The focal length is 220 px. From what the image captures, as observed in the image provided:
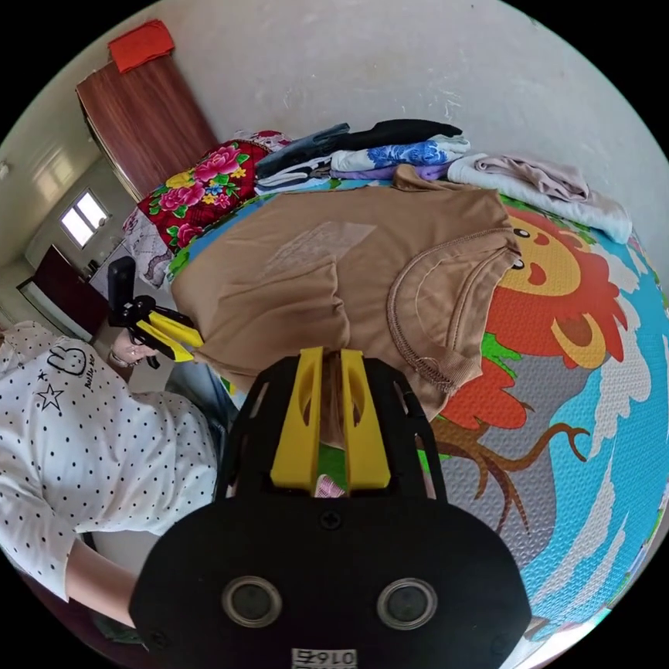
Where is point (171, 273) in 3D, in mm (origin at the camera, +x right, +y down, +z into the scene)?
(-610, -240, 674)

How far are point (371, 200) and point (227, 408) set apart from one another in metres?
0.733

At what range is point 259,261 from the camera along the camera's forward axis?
1.426 ft

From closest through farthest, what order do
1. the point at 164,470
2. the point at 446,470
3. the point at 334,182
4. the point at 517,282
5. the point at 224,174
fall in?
1. the point at 446,470
2. the point at 517,282
3. the point at 164,470
4. the point at 334,182
5. the point at 224,174

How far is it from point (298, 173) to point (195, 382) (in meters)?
0.793

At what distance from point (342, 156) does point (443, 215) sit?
491 millimetres

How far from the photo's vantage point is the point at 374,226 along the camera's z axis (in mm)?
379

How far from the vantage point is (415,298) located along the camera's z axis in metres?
0.242

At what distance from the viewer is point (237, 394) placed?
0.848 ft

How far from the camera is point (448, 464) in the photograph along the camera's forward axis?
13.7cm

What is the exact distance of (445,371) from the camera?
0.164 meters

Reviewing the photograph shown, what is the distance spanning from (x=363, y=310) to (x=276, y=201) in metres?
0.719

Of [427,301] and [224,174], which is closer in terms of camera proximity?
[427,301]

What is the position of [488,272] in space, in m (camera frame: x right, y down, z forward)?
(0.190, -0.080, 0.226)

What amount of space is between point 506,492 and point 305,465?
0.169m

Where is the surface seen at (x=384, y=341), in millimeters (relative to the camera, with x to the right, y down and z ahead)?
(52, 6, 222)

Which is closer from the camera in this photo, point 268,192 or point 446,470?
point 446,470

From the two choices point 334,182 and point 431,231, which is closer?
point 431,231

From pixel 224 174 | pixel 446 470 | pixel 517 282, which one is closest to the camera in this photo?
pixel 446 470

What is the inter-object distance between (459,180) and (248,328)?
60.3 cm

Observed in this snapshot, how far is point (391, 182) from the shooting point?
549 mm

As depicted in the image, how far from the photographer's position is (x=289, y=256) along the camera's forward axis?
40.2 centimetres

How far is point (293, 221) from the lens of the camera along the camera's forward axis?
523mm
